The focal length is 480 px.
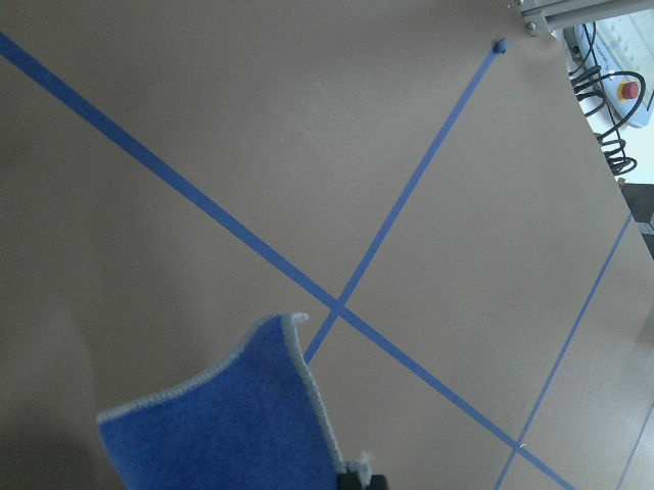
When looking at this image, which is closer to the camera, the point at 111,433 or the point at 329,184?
the point at 111,433

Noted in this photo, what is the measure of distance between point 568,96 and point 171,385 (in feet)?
1.849

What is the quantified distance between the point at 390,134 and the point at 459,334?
244 millimetres

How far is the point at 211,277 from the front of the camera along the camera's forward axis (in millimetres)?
357

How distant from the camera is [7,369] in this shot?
0.949 feet

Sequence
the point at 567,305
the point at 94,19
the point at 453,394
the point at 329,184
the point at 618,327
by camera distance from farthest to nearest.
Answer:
the point at 618,327 → the point at 567,305 → the point at 453,394 → the point at 329,184 → the point at 94,19

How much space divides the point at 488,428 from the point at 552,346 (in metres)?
0.154

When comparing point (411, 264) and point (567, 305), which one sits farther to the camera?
point (567, 305)

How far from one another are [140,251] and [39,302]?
0.067 metres

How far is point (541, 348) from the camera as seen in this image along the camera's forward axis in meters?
0.647

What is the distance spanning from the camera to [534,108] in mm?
558

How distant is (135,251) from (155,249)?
0.014m

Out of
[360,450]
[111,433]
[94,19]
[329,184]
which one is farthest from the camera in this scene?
[360,450]

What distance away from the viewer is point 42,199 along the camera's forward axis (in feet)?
0.943

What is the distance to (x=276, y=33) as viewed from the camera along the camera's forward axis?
358mm

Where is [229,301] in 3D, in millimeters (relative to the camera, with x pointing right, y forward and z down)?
(-76, 369, 42)

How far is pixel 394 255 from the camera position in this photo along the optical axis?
463mm

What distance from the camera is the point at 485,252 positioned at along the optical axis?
0.546 m

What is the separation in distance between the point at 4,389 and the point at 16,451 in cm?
4.3

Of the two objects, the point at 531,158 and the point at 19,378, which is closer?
the point at 19,378

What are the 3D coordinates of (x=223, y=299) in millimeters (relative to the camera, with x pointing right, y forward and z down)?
(-80, 366, 40)

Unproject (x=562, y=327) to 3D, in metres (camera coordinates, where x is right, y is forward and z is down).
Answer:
(0.332, 0.671, 0.112)

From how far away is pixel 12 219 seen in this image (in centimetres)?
28.0
